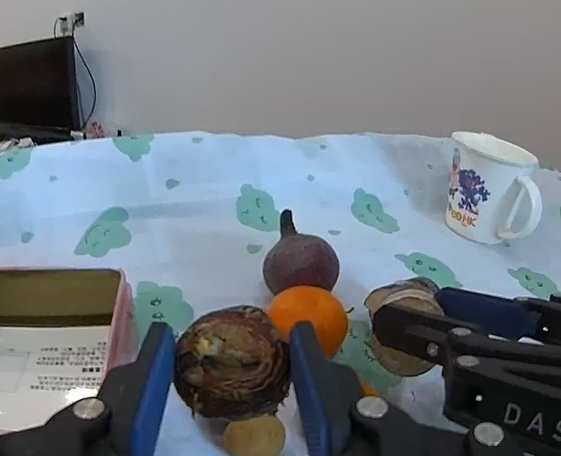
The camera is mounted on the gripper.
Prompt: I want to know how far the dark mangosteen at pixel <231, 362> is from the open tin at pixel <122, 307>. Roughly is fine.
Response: ~10 centimeters

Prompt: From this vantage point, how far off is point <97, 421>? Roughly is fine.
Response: ~7 centimeters

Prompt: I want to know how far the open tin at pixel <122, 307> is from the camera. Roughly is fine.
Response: ~18 centimeters

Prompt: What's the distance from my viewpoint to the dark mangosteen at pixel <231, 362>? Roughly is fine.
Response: ~11 centimeters

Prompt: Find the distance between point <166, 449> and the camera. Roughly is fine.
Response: ~16 centimeters

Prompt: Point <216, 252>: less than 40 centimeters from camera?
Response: yes

